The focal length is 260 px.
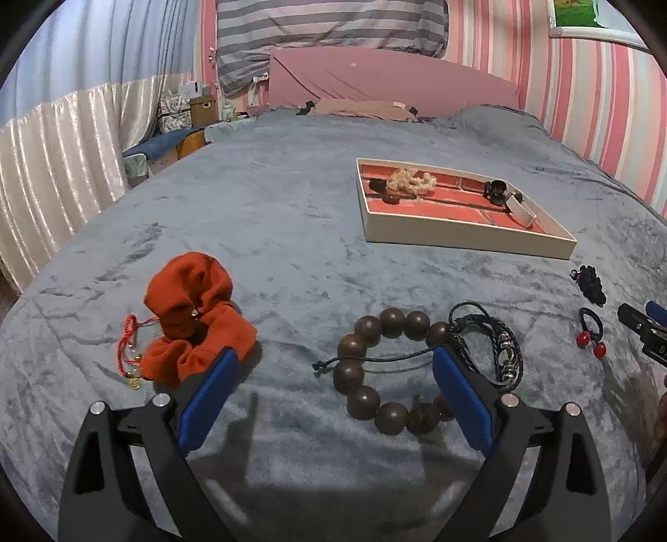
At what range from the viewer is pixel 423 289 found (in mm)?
220

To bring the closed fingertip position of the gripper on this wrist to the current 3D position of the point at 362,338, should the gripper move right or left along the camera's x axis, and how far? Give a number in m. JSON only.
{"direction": "right", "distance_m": 0.019}

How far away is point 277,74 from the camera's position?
4.806 ft

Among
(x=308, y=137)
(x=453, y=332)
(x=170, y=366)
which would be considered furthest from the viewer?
(x=308, y=137)

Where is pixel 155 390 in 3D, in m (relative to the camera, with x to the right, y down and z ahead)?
(-0.124, 0.081, 0.132)

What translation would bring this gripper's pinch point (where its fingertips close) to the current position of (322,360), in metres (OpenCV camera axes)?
(-0.008, 0.024, 0.036)

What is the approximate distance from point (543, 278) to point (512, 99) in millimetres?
2155

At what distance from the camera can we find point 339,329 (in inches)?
7.33

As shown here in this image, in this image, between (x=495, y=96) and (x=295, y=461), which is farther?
(x=495, y=96)

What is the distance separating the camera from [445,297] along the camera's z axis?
0.21 meters

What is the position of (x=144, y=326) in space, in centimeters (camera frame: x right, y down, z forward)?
(-16.3, 4.5, 17.2)

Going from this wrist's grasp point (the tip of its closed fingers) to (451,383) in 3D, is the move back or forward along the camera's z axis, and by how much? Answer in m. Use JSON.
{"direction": "back", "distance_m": 0.042}

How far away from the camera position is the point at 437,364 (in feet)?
0.35

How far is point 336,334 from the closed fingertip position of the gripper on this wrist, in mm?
53

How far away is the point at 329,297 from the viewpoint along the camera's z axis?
21.1 centimetres

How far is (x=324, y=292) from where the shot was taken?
0.22 meters

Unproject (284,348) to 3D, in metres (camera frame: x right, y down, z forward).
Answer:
(-0.035, 0.053, 0.172)

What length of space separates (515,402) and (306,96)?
2030 millimetres

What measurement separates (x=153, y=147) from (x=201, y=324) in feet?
5.54

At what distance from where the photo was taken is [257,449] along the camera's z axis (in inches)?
4.56

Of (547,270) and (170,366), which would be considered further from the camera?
(547,270)

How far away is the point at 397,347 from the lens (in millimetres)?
176

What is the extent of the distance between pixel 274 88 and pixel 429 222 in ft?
6.33

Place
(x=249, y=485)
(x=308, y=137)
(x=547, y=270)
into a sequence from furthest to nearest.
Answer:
(x=308, y=137) > (x=547, y=270) > (x=249, y=485)

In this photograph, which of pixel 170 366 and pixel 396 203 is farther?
pixel 396 203

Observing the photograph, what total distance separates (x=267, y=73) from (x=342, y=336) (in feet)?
6.93
